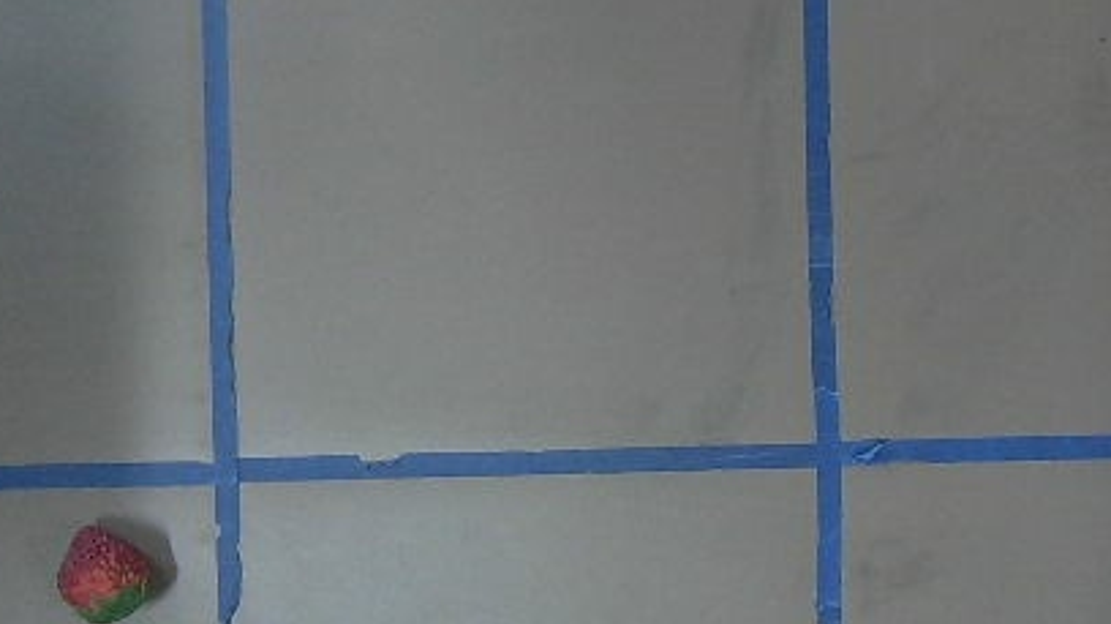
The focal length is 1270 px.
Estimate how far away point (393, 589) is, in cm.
51.2
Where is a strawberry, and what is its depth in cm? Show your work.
Pixel: (104, 573)
Edges: (65, 559), (143, 598)
Apparent size = √((143 - 65)² + (598 - 559)²) = 87 px
Physical size ≈ 3.2 cm
Distance from the camera = focal length · physical size / apparent size = 1270 · 3.2 / 87 = 46.7 cm
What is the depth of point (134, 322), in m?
0.509
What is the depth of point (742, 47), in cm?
50.6
